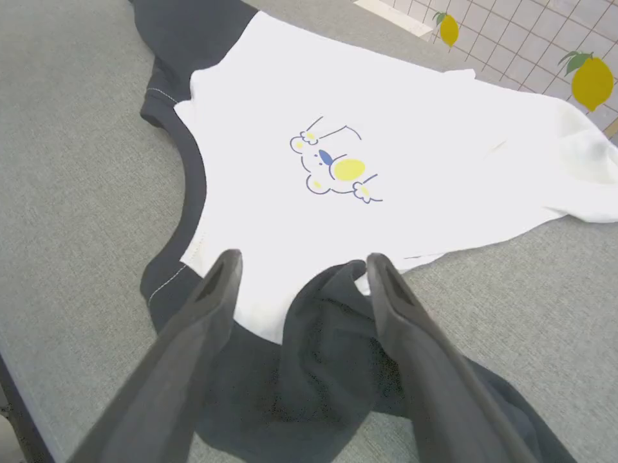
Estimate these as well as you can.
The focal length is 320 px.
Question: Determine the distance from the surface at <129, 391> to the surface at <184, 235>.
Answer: ~16.2 cm

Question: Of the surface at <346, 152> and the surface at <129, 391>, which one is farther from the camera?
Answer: the surface at <346, 152>

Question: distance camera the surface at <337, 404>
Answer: ~17.4 cm

